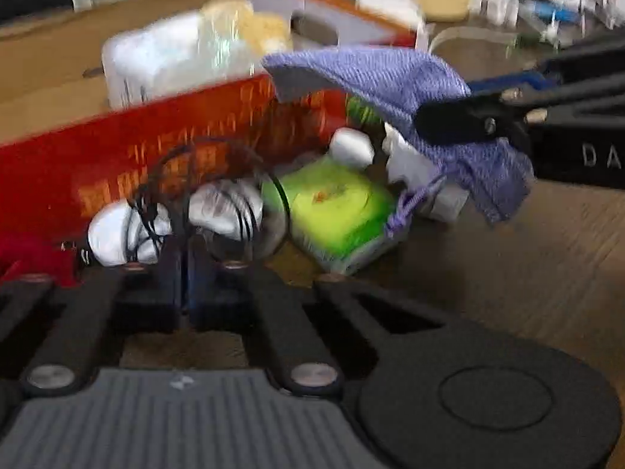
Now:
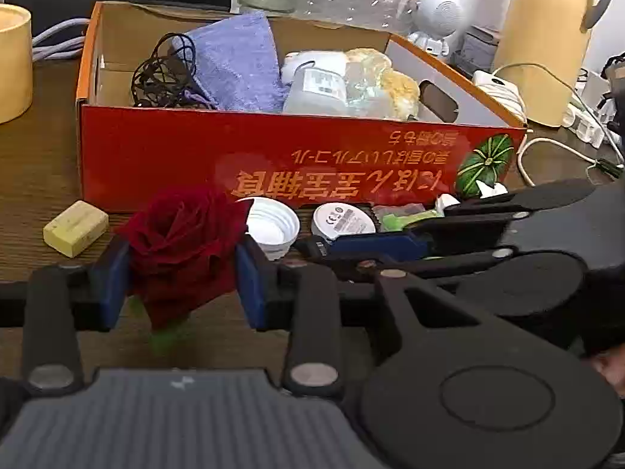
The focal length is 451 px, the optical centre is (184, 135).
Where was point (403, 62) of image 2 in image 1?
[266, 1]
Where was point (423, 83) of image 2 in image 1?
[294, 15]
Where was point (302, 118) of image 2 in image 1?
[122, 110]
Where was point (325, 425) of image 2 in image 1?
on the gripper
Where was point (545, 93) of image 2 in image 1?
out of view
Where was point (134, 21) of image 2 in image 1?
out of view
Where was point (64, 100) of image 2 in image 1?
out of view
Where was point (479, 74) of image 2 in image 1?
out of view
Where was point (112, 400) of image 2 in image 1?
on the gripper
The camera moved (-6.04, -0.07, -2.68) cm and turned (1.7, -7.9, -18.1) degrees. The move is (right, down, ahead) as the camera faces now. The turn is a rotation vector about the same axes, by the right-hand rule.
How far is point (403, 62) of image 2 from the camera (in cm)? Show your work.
Same point in image 1: (266, 1)
Lens distortion: too large to triangulate
Depth by eye ≈ 44.8 cm
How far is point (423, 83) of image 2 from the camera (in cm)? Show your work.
Same point in image 1: (294, 15)
Lens distortion: too large to triangulate
Depth by eye ≈ 41.6 cm
